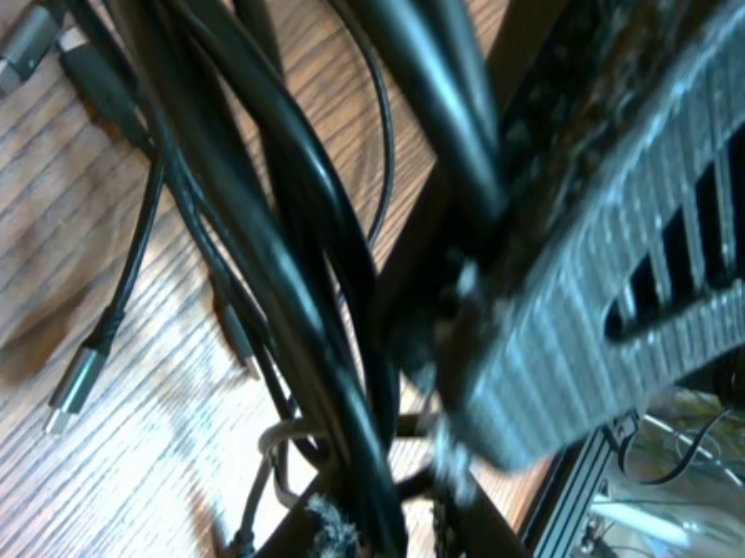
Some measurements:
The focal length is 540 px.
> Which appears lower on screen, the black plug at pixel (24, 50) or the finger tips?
the finger tips
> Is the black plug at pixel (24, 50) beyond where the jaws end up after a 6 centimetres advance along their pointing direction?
yes
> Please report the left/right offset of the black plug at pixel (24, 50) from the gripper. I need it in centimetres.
left by 11.8
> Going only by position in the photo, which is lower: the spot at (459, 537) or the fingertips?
the spot at (459, 537)
